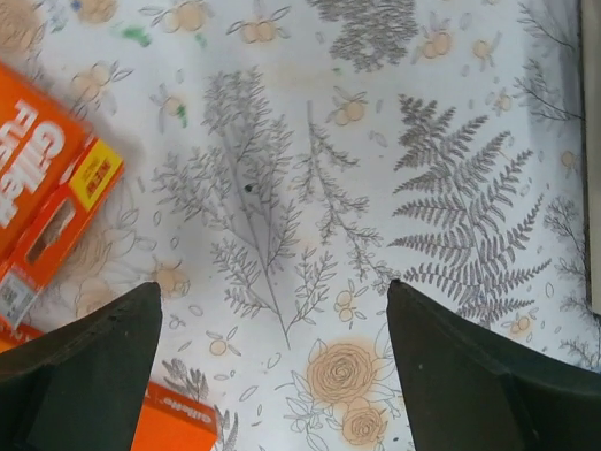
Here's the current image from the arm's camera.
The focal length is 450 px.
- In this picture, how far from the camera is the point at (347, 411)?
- Around 27.9 centimetres.
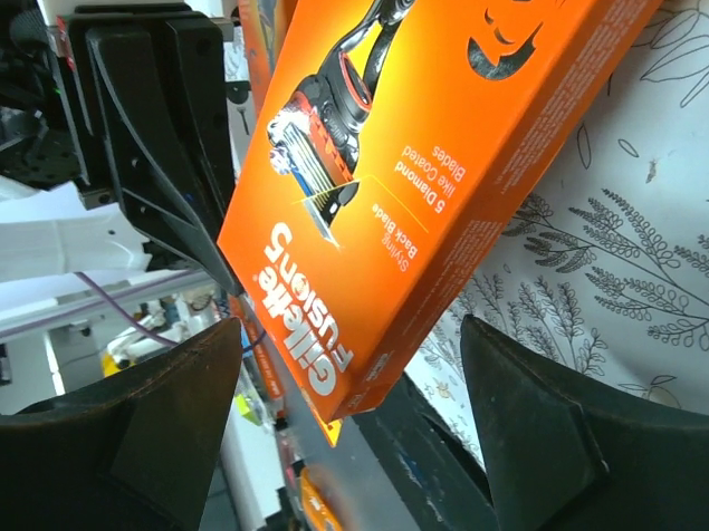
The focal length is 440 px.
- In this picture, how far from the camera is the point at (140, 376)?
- Around 9.1 centimetres.
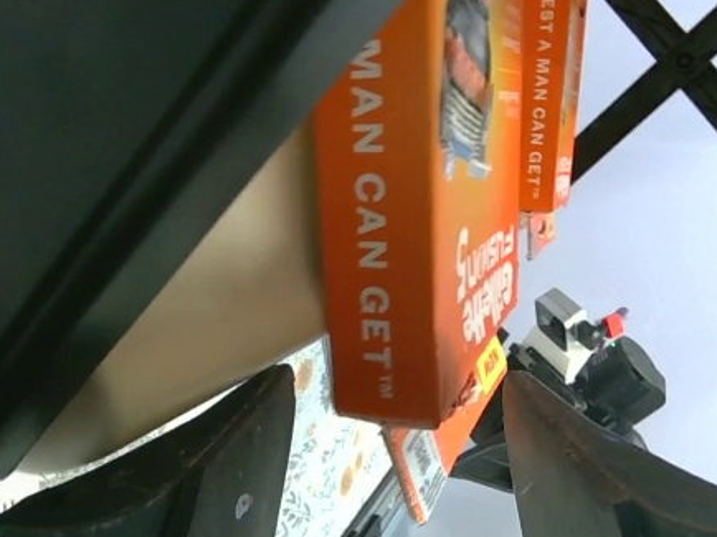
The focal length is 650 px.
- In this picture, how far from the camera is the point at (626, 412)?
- Around 57.9 centimetres.
